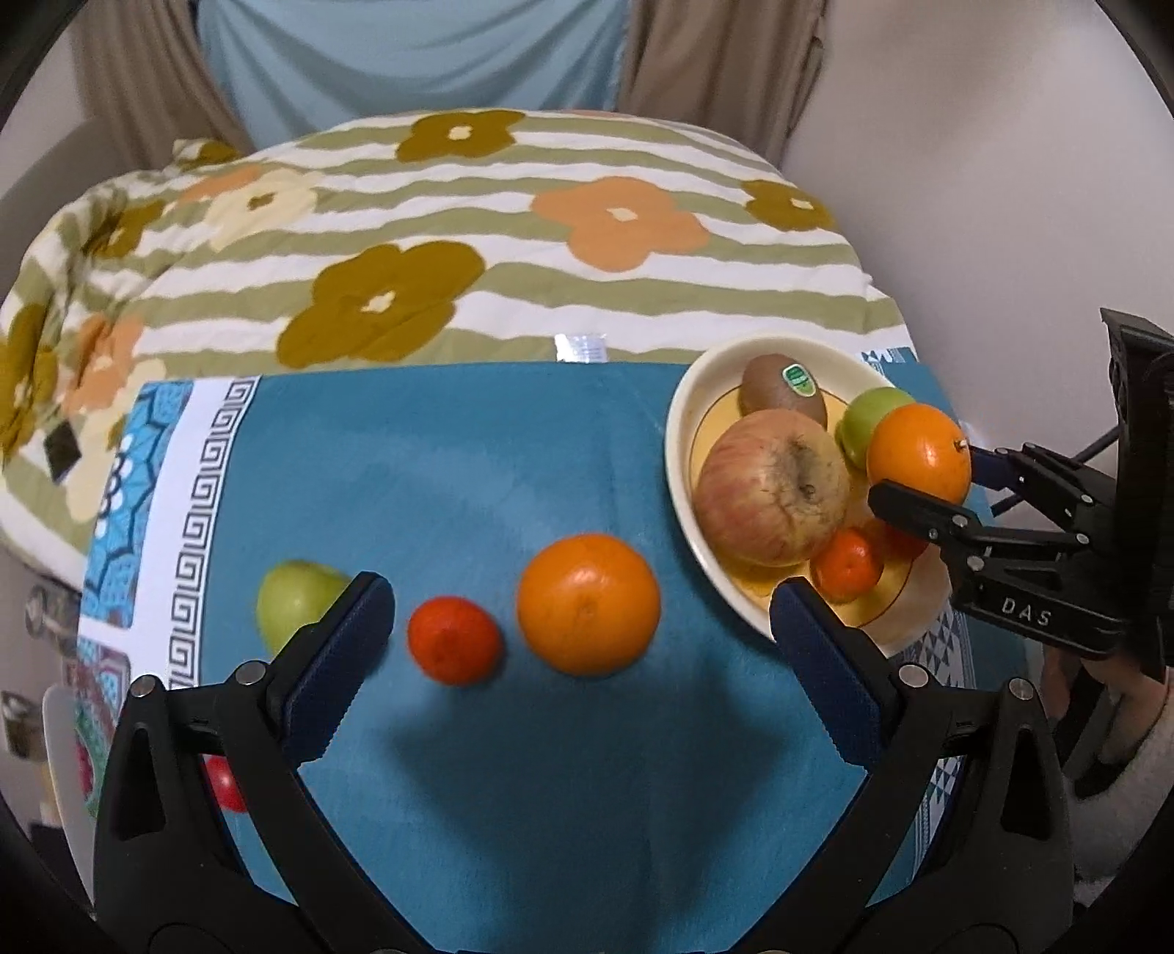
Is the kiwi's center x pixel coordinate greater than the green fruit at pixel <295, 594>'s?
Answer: yes
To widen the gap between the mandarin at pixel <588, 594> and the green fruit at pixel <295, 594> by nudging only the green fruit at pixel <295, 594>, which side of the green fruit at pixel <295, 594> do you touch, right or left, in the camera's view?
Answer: right
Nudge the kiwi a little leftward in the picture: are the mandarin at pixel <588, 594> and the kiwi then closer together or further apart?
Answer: closer together
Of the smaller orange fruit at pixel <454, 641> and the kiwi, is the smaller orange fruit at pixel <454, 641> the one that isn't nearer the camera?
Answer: no
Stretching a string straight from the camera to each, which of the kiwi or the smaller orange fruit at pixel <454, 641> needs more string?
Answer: the kiwi
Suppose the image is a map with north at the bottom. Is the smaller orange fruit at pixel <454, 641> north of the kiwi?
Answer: yes
